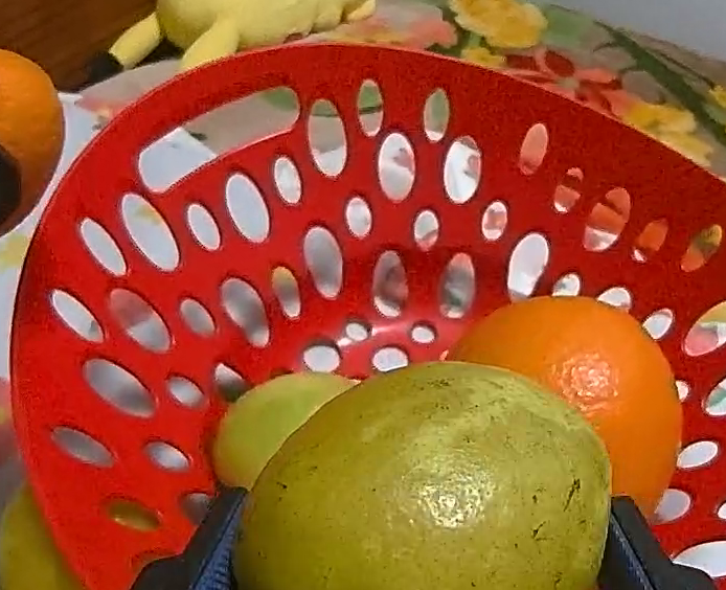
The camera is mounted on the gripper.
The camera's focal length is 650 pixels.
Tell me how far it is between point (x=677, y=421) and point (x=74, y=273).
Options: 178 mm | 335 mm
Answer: 178 mm
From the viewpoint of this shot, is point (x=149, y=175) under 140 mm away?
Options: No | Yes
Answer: No
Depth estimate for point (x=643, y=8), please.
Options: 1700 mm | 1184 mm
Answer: 1700 mm
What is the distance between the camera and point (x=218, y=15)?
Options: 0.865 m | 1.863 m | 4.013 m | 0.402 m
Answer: 0.865 m
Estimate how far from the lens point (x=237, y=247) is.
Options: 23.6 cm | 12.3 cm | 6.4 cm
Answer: 23.6 cm
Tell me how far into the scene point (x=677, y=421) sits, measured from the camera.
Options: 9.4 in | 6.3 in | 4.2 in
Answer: 6.3 in
